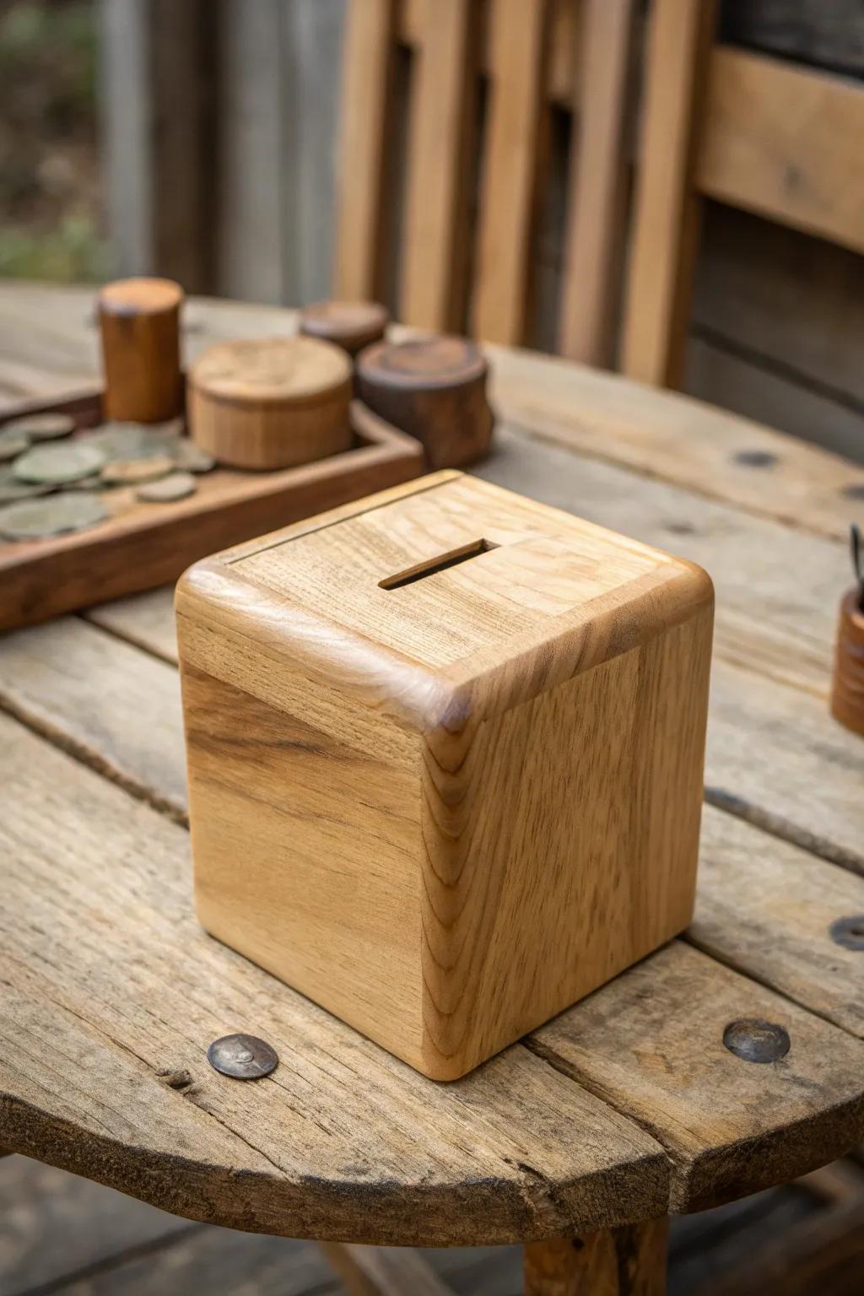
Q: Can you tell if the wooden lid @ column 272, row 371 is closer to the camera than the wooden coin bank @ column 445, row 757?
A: Nope
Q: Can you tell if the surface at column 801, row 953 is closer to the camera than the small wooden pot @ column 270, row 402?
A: Yep
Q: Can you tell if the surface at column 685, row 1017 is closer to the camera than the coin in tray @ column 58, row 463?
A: Yep
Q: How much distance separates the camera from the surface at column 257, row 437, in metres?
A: 0.878 metres
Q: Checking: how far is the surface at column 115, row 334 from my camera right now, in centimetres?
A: 91.2 centimetres
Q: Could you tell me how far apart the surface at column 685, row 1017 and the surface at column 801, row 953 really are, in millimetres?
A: 46 millimetres
